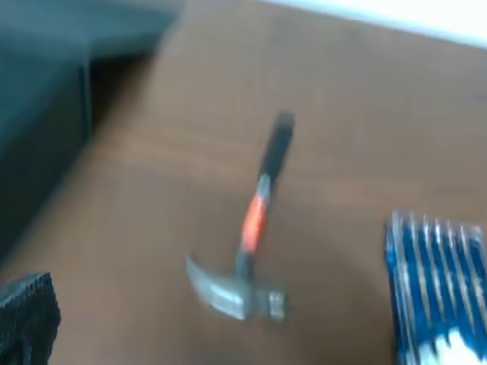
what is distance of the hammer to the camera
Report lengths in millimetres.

I'd say 272 millimeters.

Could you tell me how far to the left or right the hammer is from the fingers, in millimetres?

It comes to 26 millimeters left.

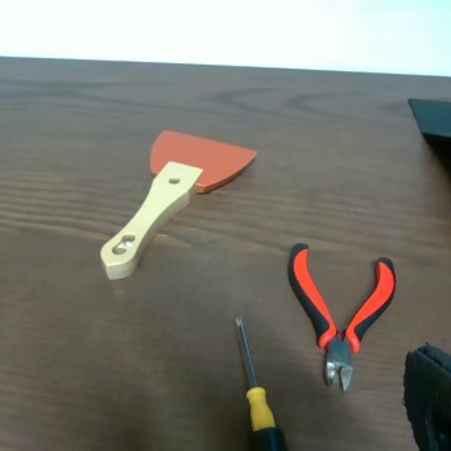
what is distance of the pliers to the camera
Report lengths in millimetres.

I'd say 253 millimeters.

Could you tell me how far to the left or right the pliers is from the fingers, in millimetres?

It comes to 87 millimeters right.

